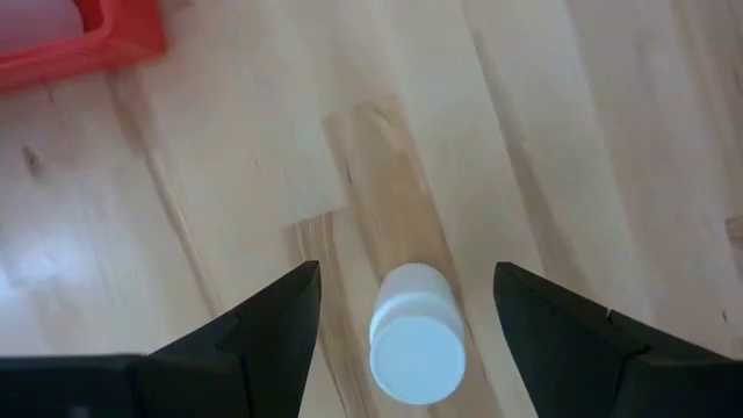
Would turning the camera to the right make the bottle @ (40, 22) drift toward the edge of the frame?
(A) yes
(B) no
A
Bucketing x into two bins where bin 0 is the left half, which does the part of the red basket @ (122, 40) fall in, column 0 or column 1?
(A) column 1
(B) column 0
B
